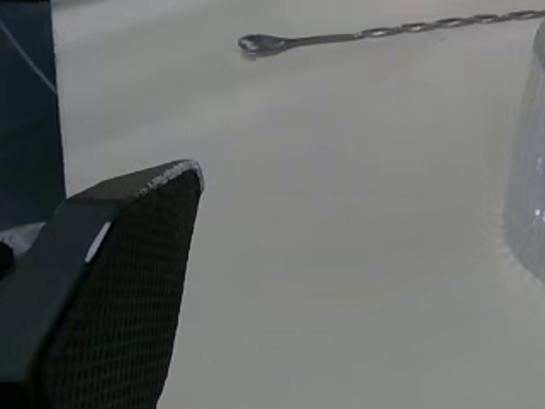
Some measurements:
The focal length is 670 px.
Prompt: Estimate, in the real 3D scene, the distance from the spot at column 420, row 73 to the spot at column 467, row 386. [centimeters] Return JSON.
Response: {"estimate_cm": 16.4}

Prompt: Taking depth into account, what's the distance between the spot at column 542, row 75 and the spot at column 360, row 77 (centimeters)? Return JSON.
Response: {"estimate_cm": 14.4}

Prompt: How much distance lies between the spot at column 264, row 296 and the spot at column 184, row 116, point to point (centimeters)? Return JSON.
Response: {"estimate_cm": 11.0}

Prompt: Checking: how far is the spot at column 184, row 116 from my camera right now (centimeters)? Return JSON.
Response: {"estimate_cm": 33.1}

